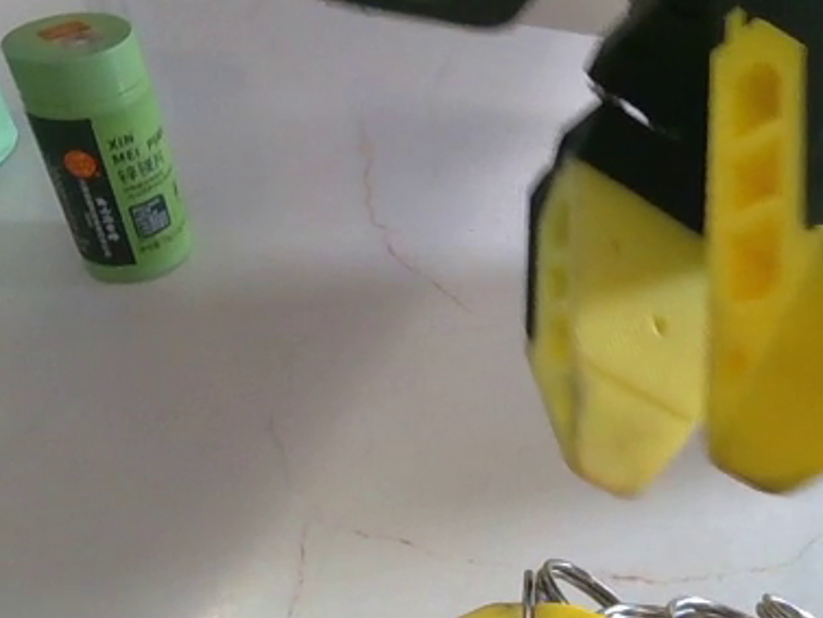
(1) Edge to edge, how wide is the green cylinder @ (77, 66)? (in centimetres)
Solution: About 4.9 cm.
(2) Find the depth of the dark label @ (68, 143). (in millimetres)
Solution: About 344 mm.
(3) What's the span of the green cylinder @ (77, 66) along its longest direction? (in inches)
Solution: About 4.5 in.
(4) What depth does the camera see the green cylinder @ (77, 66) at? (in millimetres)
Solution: About 326 mm.
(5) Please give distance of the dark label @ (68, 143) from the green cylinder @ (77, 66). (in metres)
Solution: About 0.033 m.
